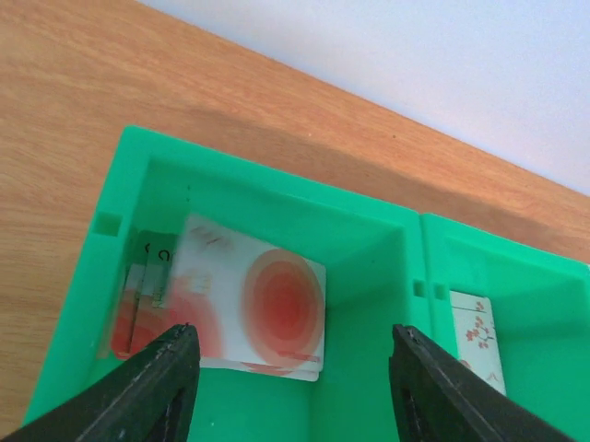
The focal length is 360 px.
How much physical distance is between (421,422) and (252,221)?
10.1 cm

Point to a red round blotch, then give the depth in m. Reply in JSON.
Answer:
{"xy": [266, 300], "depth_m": 0.178}

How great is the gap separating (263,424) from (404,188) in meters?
0.188

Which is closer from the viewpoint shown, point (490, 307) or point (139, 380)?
point (139, 380)

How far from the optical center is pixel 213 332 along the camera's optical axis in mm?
161

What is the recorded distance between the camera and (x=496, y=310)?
9.12 inches

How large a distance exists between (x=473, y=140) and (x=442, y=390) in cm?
32.9

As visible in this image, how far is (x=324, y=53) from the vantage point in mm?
268

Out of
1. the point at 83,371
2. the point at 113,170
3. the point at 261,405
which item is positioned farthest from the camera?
the point at 261,405

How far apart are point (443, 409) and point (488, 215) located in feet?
0.925

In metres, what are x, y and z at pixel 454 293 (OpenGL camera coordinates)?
(0.101, -0.046, -0.222)

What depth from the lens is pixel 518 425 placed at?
0.172 feet

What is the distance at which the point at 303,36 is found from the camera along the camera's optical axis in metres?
0.257

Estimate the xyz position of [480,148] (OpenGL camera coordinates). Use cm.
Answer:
(18.5, 6.8, -35.2)

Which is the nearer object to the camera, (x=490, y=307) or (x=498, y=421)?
(x=498, y=421)

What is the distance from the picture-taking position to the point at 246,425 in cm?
16.7

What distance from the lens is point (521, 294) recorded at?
218mm

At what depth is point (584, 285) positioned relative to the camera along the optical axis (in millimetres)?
191
